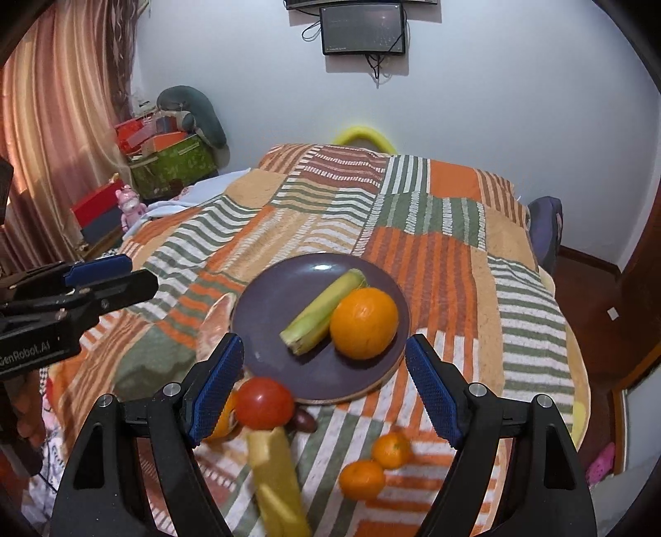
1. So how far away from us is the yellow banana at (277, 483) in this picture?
~13.7 cm.
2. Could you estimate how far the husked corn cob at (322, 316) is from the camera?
~24.6 cm.
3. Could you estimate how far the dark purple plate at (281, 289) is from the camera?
~31.1 cm.
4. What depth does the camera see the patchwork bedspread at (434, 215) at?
~41.0 cm.
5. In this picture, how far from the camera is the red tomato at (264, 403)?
~17.0 cm.
